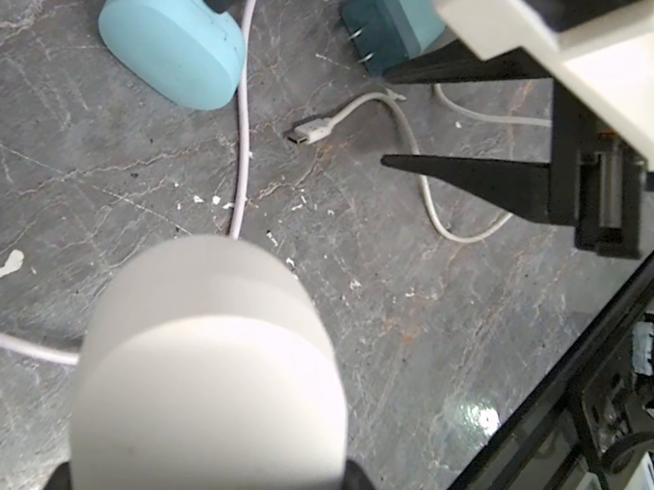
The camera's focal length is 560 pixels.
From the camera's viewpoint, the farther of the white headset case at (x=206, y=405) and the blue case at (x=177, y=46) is the blue case.
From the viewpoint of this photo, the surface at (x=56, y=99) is nineteen centimetres away.
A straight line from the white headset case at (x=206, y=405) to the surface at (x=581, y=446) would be thirty-nine centimetres long.
